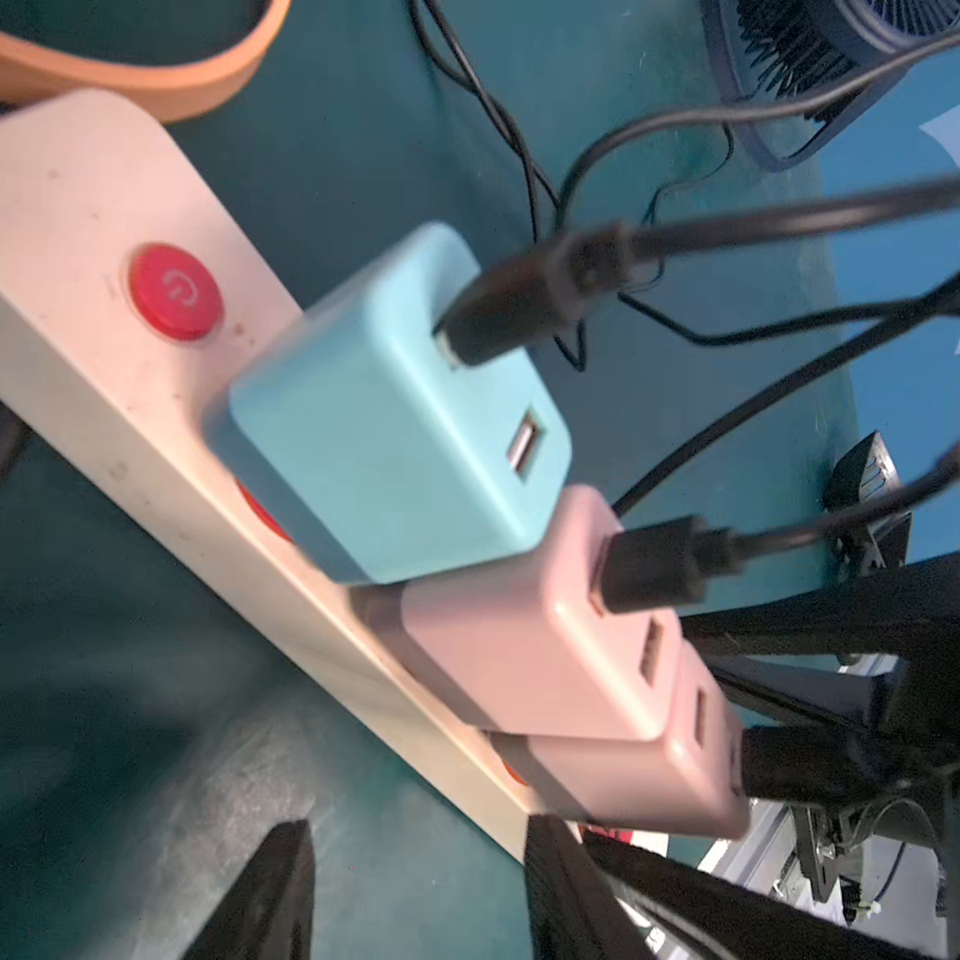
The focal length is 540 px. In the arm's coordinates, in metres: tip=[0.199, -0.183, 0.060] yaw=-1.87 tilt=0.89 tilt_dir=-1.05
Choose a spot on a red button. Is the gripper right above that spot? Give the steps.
Red button: pixel (175, 290)
Going straight down, the gripper lands at: (291, 752)
Gap right in the image ~ -0.042 m
Gap up in the image ~ 0.084 m
Image right, in the arm's axes = (cos(yaw), sin(yaw)) = (cos(-1.87), sin(-1.87)) = (-0.295, -0.956)
Image up, in the arm's axes = (-sin(yaw), cos(yaw)) = (0.956, -0.295)
Move = gap right * image right + gap up * image up = -0.042 * (-0.295, -0.956) + 0.084 * (0.956, -0.295) = (0.093, 0.015) m
New position = tip + move = (0.199, -0.183) + (0.093, 0.015) = (0.292, -0.168) m
Length of the move = sqrt(0.093**2 + 0.015**2) = 0.094 m
Lined up (within 0.02 m)? 0.094 >= 0.02, so no
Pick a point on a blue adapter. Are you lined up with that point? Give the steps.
Blue adapter: pixel (386, 415)
Going straight down, the gripper lands at: (291, 752)
Gap right in the image ~ -0.022 m, ignoring height (the point only appears right of the landing spot because of the viewpoint)
Gap up in the image ~ 0.060 m
Image right, in the arm's axes = (cos(yaw), sin(yaw)) = (cos(-1.87), sin(-1.87)) = (-0.295, -0.956)
Image up, in the arm's axes = (-sin(yaw), cos(yaw)) = (0.956, -0.295)
Move = gap right * image right + gap up * image up = -0.022 * (-0.295, -0.956) + 0.060 * (0.956, -0.295) = (0.064, 0.003) m
New position = tip + move = (0.199, -0.183) + (0.064, 0.003) = (0.263, -0.180) m
Length of the move = sqrt(0.064**2 + 0.003**2) = 0.064 m
Lined up (within 0.02 m)? 0.064 >= 0.02, so no
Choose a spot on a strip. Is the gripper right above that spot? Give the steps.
Strip: pixel (62, 275)
Going straight down, the gripper lands at: (291, 752)
Gap right in the image ~ -0.058 m
Gap up in the image ~ 0.082 m
Image right, in the arm's axes = (cos(yaw), sin(yaw)) = (cos(-1.87), sin(-1.87)) = (-0.295, -0.956)
Image up, in the arm's axes = (-sin(yaw), cos(yaw)) = (0.956, -0.295)
Move = gap right * image right + gap up * image up = -0.058 * (-0.295, -0.956) + 0.082 * (0.956, -0.295) = (0.096, 0.031) m
New position = tip + move = (0.199, -0.183) + (0.096, 0.031) = (0.295, -0.152) m
Length of the move = sqrt(0.096**2 + 0.031**2) = 0.101 m
Lined up (within 0.02 m)? 0.101 >= 0.02, so no
